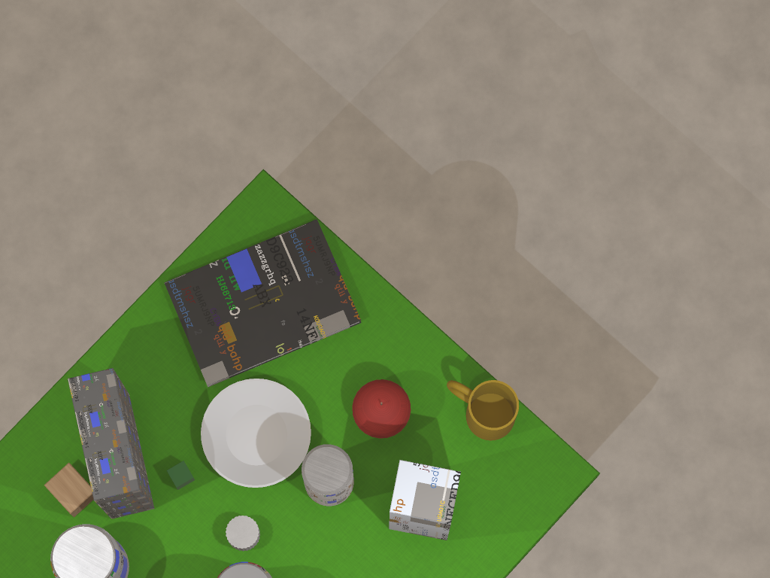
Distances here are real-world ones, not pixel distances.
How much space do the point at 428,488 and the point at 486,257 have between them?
0.945 m

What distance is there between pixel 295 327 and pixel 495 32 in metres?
0.943

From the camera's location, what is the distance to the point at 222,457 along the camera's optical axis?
10.233ft

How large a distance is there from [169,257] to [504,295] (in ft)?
1.811

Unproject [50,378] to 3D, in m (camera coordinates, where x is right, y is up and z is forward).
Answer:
(-0.542, -0.144, 3.778)

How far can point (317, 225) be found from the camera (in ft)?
10.449

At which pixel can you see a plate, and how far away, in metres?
(256, 433), 3.135 metres

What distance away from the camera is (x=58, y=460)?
3.131 m

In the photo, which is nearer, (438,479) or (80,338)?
(438,479)

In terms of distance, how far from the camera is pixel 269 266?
3.172 meters

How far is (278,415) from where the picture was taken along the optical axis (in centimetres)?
314.0

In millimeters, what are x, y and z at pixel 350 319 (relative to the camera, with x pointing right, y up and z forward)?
(-46, -41, 3157)

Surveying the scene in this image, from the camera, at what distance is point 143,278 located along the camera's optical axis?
3814 millimetres

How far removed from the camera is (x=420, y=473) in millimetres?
2937

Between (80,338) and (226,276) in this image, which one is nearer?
(226,276)

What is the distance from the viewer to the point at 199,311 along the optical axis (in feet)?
10.363

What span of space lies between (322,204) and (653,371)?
605mm

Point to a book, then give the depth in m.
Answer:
[262,302], 3.161 m

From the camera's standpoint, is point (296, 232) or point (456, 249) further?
point (456, 249)
